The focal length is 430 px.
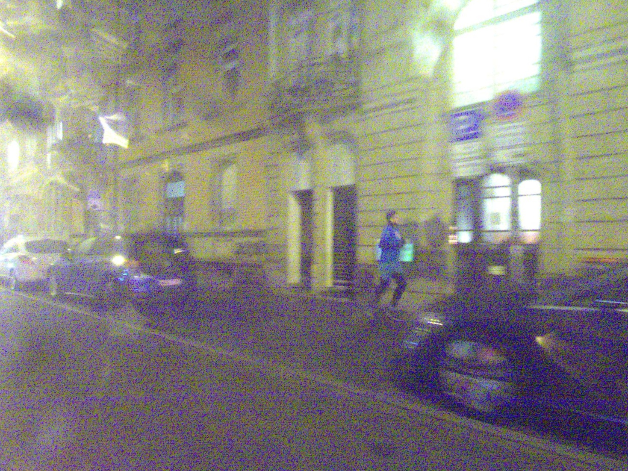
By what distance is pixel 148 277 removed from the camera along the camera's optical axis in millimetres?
8161

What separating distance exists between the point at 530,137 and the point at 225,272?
9.13 meters

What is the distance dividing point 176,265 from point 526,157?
657 centimetres

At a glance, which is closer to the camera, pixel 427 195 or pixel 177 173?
pixel 427 195

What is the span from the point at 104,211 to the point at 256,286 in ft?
30.0

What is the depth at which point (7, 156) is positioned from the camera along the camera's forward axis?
27.0 meters

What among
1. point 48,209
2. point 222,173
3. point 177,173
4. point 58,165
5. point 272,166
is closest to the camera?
point 272,166

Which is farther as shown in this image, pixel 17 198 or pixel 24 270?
pixel 17 198

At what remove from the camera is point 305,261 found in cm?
1123

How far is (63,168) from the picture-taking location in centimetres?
1702

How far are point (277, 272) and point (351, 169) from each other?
3.06m

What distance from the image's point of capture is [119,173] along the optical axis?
16465 mm

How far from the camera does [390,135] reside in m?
8.53

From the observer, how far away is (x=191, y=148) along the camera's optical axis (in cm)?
1298

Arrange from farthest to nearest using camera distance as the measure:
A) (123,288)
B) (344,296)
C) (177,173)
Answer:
(177,173), (344,296), (123,288)

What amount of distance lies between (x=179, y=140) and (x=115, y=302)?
280 inches

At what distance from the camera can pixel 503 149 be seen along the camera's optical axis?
5.46 meters

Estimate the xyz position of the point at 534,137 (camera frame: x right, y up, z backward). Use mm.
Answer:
(2742, 1187, -5352)

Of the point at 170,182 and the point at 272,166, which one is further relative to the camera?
the point at 170,182

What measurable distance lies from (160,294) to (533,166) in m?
6.76

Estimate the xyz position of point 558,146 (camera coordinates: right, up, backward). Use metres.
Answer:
(3.85, 1.36, -6.77)

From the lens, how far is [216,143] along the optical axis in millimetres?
12218

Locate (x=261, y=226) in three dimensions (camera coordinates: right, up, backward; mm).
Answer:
(-1362, 236, -11058)
